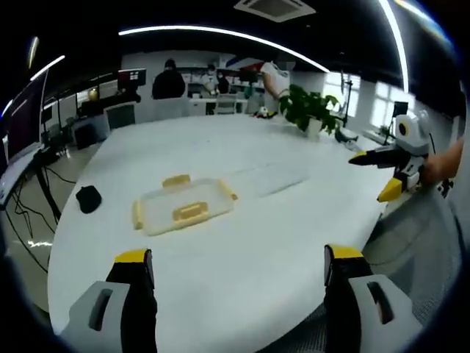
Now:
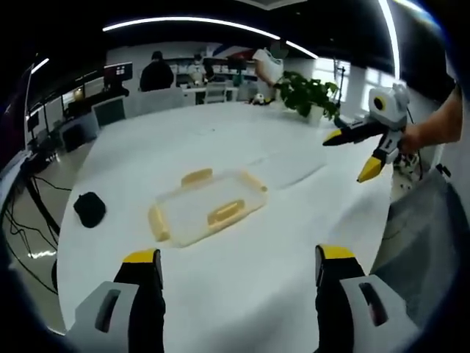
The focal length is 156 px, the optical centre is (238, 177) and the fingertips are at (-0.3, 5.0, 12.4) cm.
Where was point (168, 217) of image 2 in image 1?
[145, 211]
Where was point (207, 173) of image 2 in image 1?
[185, 179]
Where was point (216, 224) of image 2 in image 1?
[180, 221]
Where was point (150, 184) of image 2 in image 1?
[140, 184]
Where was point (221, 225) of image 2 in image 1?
[185, 222]
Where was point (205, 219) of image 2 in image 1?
[171, 215]
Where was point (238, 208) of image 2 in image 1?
[201, 210]
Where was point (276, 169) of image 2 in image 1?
[254, 180]
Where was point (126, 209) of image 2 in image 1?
[117, 202]
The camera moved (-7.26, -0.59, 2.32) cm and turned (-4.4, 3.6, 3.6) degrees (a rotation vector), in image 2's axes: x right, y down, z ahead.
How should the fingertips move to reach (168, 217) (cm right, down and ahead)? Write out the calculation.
Match in image 1: (145, 211)
Lens distortion: too large to triangulate
Depth by eye ≈ 22.0 cm
Right of the camera ≈ -11.0 cm
Down from the camera ≈ 6.3 cm
Offset = (right, down, depth) − fingertips = (-11.0, 6.3, 22.0) − (-0.3, 5.0, 12.4) = (-10.7, 1.3, 9.6) cm
Is that point where the fingertips would close? no
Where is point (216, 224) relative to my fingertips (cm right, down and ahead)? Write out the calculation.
Match in image 1: (180, 221)
Lens distortion: too large to triangulate
Depth by eye ≈ 20.2 cm
Right of the camera ≈ -3.0 cm
Down from the camera ≈ 6.4 cm
Offset = (right, down, depth) − fingertips = (-3.0, 6.4, 20.2) − (-0.3, 5.0, 12.4) = (-2.7, 1.4, 7.8) cm
Is that point where the fingertips would close? no
